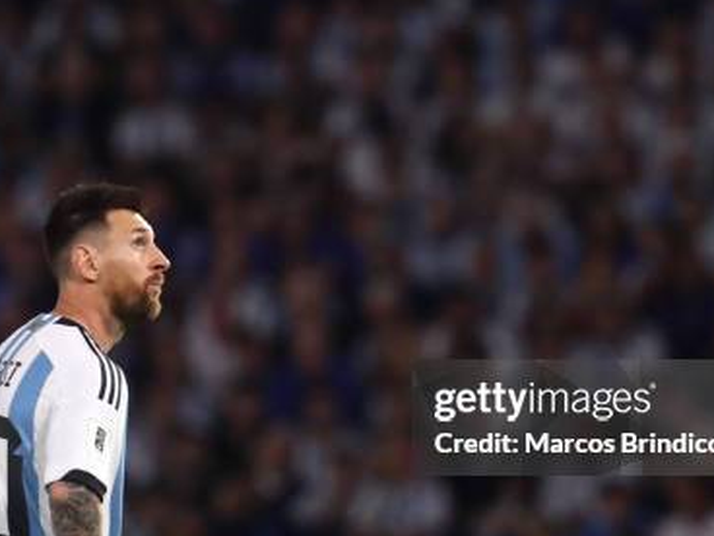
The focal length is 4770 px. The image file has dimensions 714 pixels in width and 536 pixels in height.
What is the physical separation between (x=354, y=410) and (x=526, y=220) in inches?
57.1

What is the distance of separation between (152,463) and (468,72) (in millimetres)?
3578

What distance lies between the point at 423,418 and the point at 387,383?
28.0 feet

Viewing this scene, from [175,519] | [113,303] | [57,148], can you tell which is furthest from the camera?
[57,148]

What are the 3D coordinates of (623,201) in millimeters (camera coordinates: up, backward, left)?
(360, -25659, -1434)

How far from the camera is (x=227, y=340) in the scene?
26.3m

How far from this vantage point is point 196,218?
27.6 m

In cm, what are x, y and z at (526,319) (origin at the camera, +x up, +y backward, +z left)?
(-27, -2479, -88)

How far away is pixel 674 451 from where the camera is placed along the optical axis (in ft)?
53.4

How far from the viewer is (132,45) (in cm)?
2984

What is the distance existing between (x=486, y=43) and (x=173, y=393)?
342 centimetres

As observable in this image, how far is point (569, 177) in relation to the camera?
2611 centimetres

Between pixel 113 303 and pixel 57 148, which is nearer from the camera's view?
pixel 113 303

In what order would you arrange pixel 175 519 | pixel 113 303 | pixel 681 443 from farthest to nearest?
pixel 175 519 > pixel 681 443 > pixel 113 303

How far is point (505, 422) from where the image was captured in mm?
15989

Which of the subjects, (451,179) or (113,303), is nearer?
(113,303)

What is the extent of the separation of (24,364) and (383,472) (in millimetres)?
12668

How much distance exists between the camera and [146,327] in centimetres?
2685

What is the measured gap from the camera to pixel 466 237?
26103 mm

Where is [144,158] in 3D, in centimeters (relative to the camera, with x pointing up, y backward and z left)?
(66, -2851, 127)

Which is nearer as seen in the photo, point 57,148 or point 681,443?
point 681,443

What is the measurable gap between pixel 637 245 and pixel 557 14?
9.67 ft

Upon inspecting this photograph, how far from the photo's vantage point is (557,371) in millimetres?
16554
